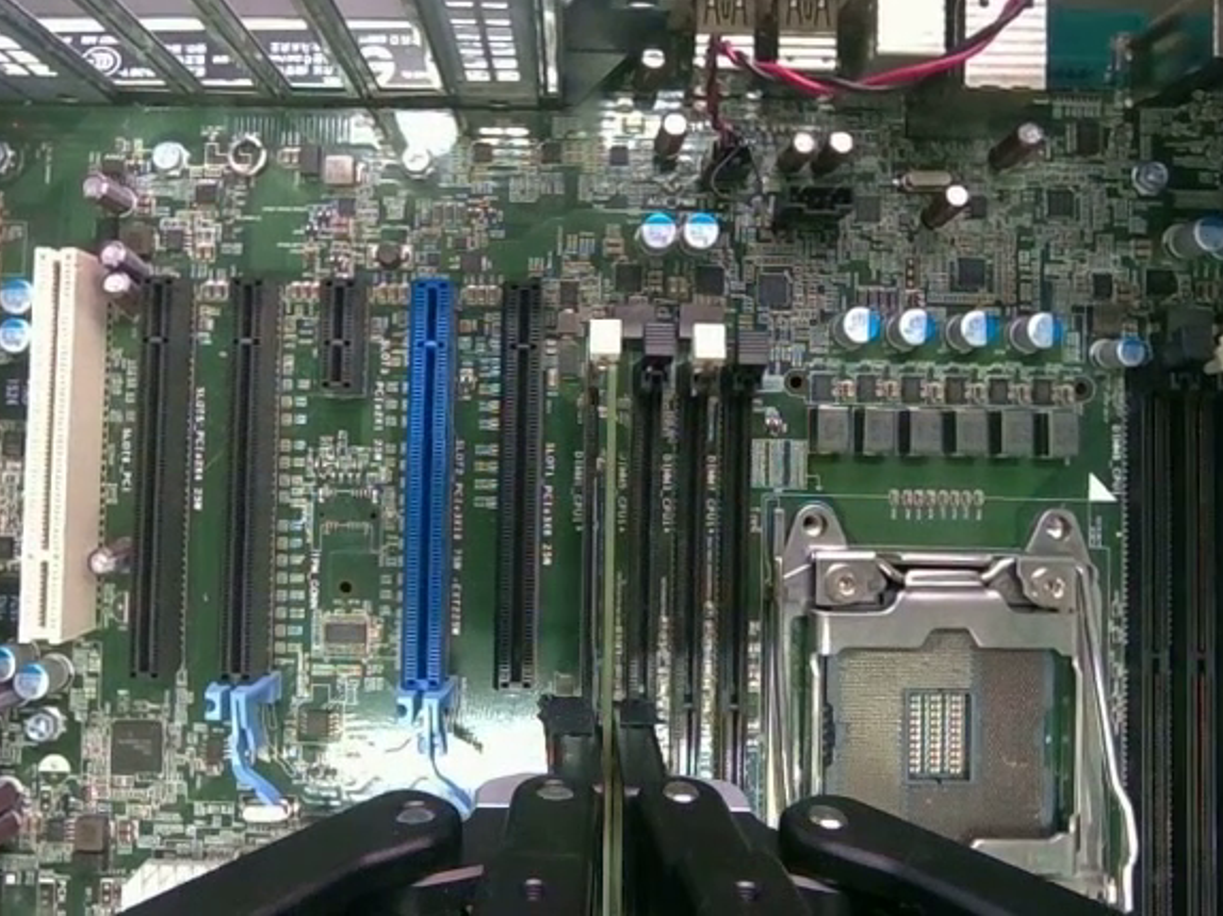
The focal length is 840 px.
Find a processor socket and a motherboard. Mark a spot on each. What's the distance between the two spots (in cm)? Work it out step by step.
Processor socket: at (925, 704), depth ≈ 18.8 cm
Motherboard: at (305, 171), depth ≈ 19.6 cm
Gap across the image ≈ 18.7 cm
Depth gap = 19.6 − 18.8 = 0.8 cm
Distance = √(gap across the image² + depth gap²) = √(18.7² + 0.8²) = 18.7 cm
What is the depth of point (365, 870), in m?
0.083
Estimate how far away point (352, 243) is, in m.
0.195
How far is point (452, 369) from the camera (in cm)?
19.3
